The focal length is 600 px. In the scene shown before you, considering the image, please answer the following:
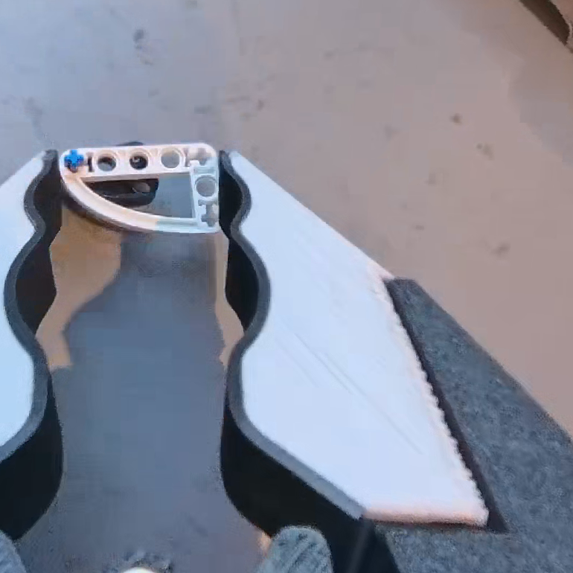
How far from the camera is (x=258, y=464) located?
0.075 m

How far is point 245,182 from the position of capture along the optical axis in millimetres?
122

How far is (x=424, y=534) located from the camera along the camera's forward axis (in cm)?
7.0

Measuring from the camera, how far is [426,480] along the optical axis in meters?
0.075

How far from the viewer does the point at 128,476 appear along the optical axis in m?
0.146

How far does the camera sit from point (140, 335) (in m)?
0.152

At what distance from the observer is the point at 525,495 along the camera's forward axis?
0.076 meters

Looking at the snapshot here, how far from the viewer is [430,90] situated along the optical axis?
0.660 feet
